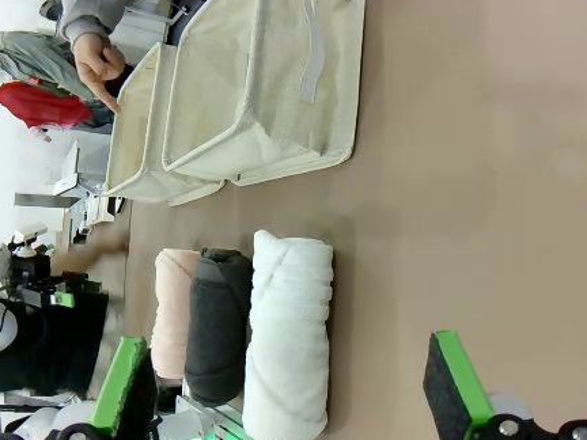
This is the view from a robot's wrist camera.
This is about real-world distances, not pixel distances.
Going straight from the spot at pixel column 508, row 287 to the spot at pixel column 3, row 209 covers 192.5 inches.
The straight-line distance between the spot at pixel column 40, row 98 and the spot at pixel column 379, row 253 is 144.9 inches.
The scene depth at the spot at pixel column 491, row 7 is 14.6 inches.
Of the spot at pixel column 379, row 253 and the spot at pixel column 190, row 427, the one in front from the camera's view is the spot at pixel column 379, row 253.
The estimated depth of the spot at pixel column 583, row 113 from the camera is 11.6 inches.
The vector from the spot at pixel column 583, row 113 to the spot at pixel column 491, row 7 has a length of 5.4 inches.
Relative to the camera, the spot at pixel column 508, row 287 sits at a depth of 13.1 inches.
